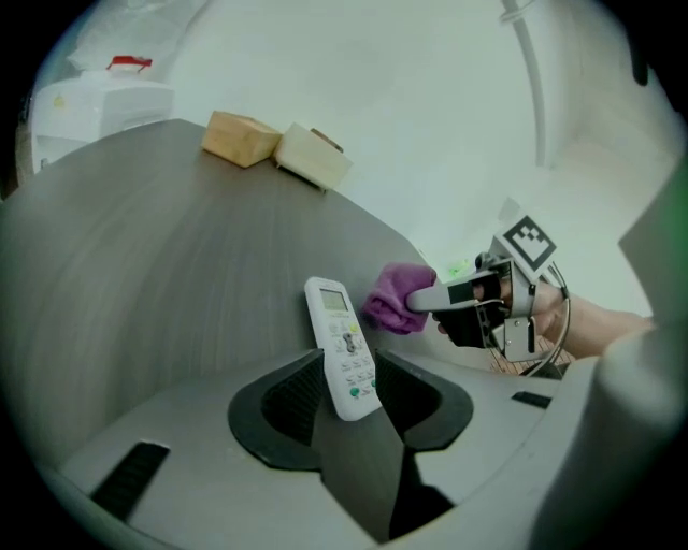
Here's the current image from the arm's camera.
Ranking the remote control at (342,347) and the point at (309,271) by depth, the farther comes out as the point at (309,271).
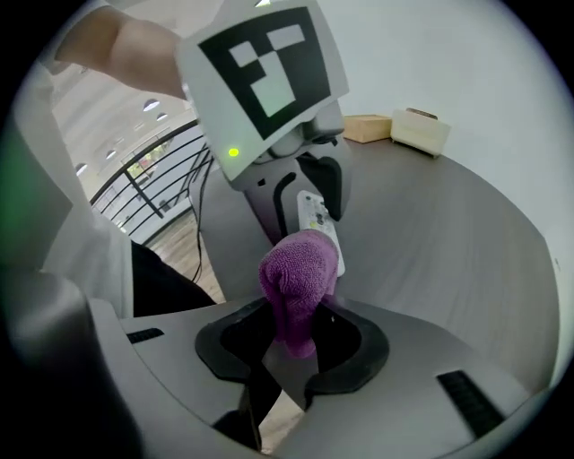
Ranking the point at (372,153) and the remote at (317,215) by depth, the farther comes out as the point at (372,153).
